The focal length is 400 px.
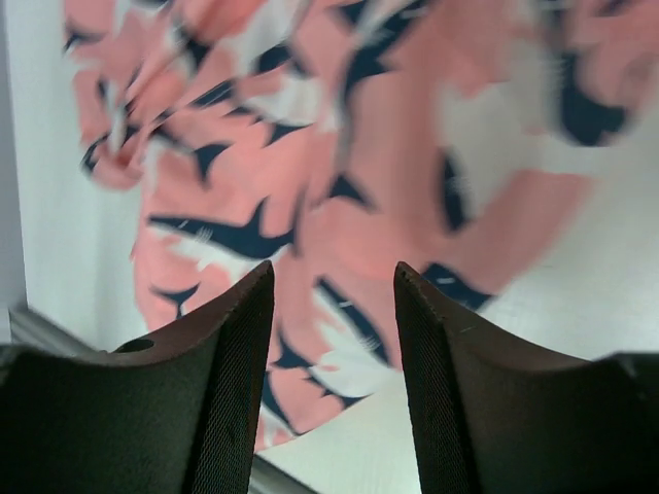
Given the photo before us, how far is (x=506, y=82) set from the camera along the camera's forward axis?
24.0 cm

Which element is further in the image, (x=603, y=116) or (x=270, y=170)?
(x=270, y=170)

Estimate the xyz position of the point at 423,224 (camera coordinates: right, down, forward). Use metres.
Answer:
(0.060, -0.009, 0.263)

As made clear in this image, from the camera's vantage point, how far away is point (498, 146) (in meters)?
0.244

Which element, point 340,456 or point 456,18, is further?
point 340,456

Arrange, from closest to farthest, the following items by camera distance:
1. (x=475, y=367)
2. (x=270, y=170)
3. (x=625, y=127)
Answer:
1. (x=475, y=367)
2. (x=625, y=127)
3. (x=270, y=170)

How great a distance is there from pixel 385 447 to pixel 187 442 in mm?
286

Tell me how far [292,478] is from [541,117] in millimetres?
384

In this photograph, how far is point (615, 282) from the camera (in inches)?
8.61

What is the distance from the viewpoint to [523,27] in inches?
9.18

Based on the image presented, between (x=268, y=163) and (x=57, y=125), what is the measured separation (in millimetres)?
408

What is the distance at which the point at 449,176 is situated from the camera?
259mm

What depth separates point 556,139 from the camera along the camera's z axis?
0.229 m

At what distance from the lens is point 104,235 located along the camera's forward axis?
1.583ft

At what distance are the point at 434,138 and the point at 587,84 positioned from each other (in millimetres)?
91

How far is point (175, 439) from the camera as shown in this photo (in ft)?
0.223

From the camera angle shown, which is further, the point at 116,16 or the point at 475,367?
the point at 116,16

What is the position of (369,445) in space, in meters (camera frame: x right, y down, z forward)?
(0.027, 0.181, 0.322)

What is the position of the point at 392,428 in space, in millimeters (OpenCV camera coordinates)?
(45, 159, 308)

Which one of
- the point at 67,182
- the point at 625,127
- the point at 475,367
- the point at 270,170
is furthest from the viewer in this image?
the point at 67,182

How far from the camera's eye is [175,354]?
2.66 inches

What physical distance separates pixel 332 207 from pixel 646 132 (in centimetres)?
19.6

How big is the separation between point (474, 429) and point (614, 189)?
0.690 ft
